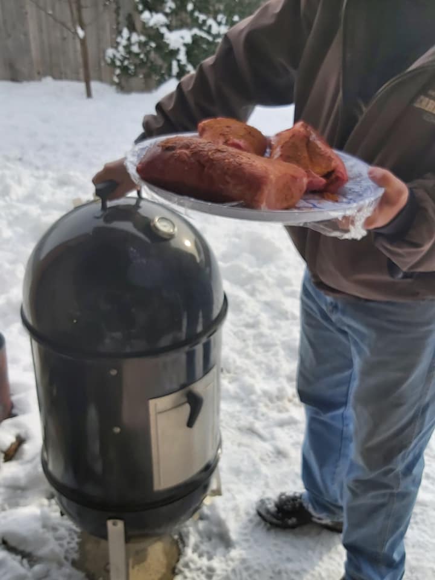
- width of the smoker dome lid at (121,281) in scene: 41 cm
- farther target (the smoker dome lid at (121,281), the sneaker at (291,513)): the sneaker
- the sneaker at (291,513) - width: 10 cm
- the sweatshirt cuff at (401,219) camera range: 160 cm
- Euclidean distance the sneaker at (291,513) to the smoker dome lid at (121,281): 102 cm
